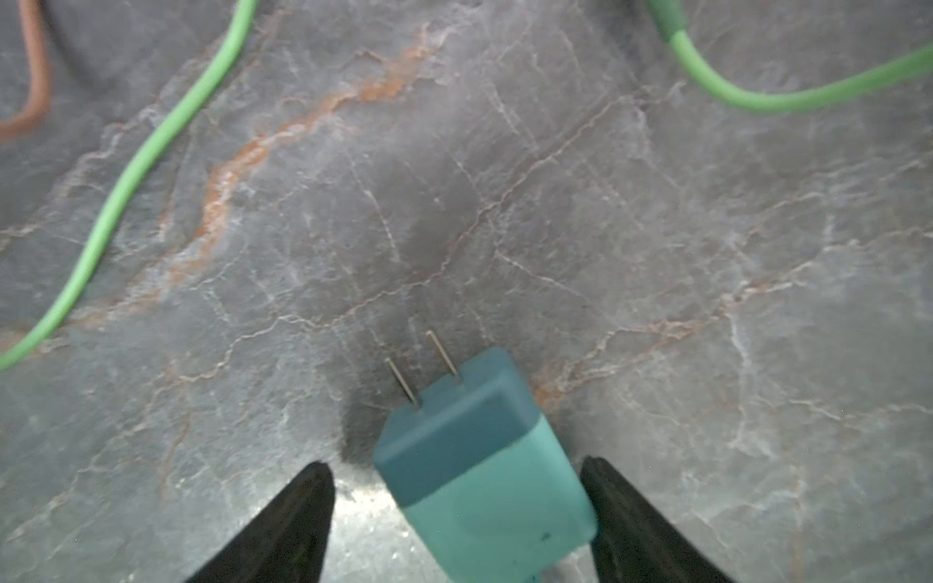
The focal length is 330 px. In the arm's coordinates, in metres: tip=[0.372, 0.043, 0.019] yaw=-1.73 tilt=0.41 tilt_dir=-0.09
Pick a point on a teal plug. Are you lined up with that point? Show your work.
Teal plug: pixel (484, 474)
Where the gripper would land: (452, 474)
Error right in the image ≈ 0.008 m
Error up in the image ≈ 0.011 m
Image right, in the arm's axes = (cos(yaw), sin(yaw)) = (cos(-1.73), sin(-1.73)) = (-0.159, -0.987)
Image up, in the arm's axes = (-sin(yaw), cos(yaw)) = (0.987, -0.159)
Move = error right × image right + error up × image up = 0.008 × (-0.159, -0.987) + 0.011 × (0.987, -0.159) = (0.010, -0.010) m
Target = tip + move = (0.372, 0.043) + (0.010, -0.010) = (0.382, 0.033) m
Distance to move = √(0.010² + (-0.010)²) = 0.014 m
Lined up (within 0.02 m)? 0.014 < 0.02, so yes
